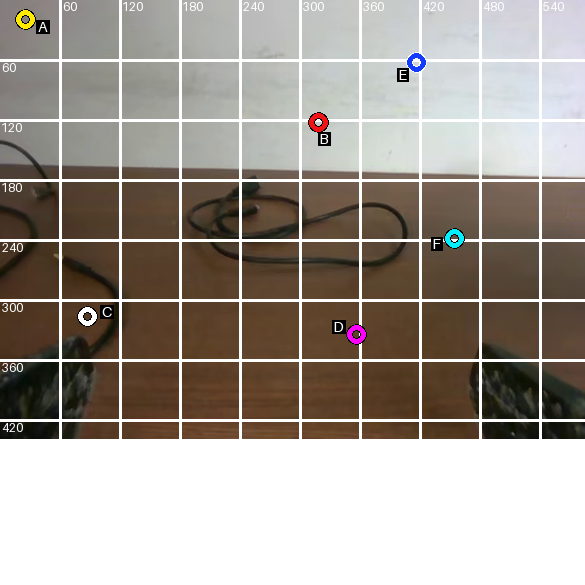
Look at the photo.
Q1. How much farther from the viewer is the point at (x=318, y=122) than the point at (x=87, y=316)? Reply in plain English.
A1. I'd say 248 millimeters.

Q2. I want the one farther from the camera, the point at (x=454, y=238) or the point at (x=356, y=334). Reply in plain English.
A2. My answer is the point at (x=454, y=238).

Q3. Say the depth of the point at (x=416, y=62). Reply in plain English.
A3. It's 548 millimeters away.

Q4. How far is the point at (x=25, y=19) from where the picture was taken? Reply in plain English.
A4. I'd say 527 millimeters.

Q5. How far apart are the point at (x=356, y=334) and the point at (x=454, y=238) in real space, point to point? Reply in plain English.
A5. About 206 millimeters apart.

